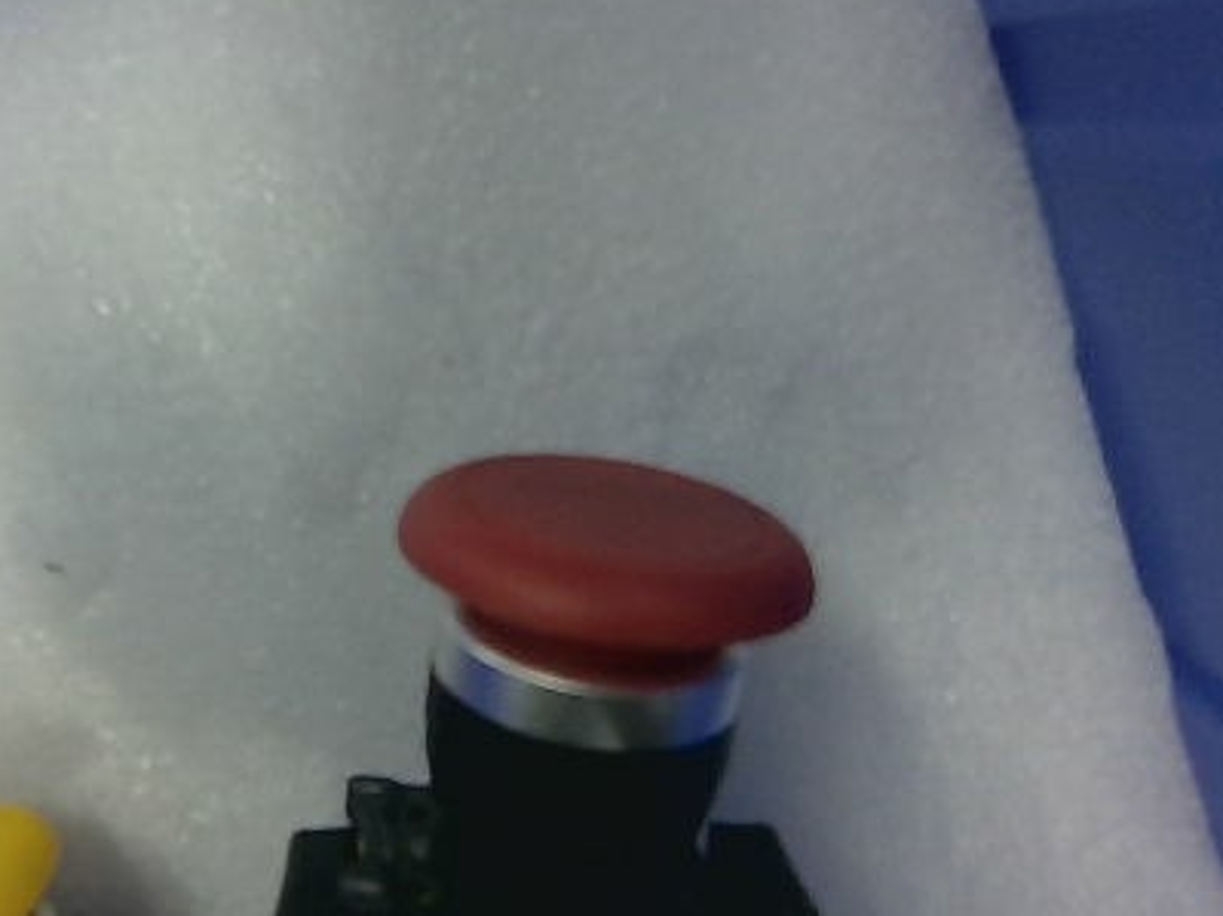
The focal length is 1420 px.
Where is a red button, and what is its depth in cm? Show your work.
Position in the image: (605, 562)
Edges: (412, 562), (807, 562)
Span in pixels = 807 - 412 = 395 px
Physical span ~ 3.9 cm
Distance from the camera = focal length * physical span / span in pixels = 1420 * 3.9 / 395 = 14.0 cm
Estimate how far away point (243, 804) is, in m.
0.177
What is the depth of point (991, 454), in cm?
16.9
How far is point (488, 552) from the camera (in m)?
0.137
